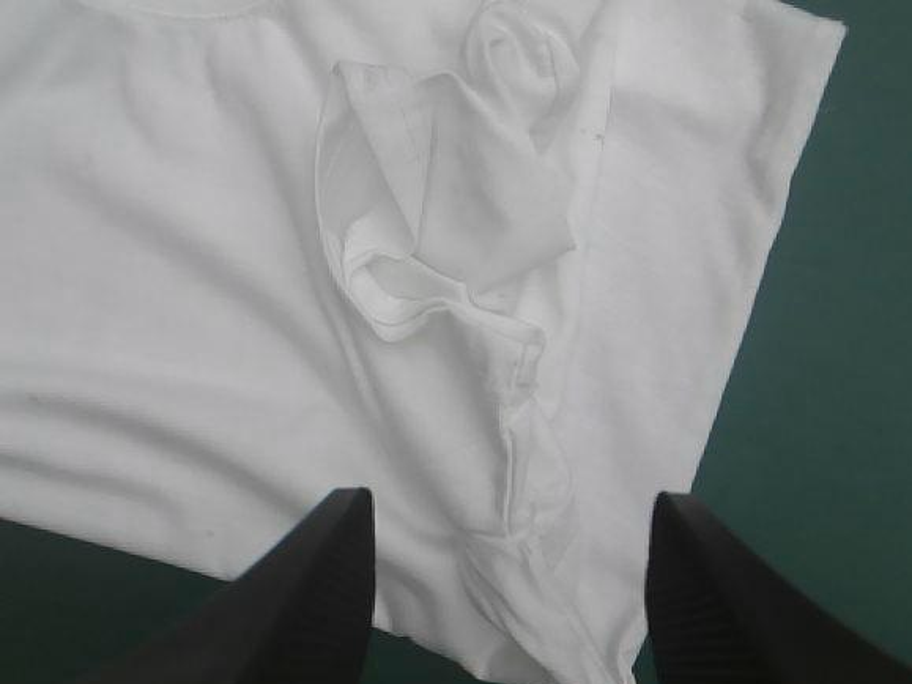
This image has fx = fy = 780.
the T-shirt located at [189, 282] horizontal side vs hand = left
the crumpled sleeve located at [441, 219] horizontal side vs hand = left
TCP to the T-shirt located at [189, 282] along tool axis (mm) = 184
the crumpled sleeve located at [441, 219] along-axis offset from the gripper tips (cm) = 18.6
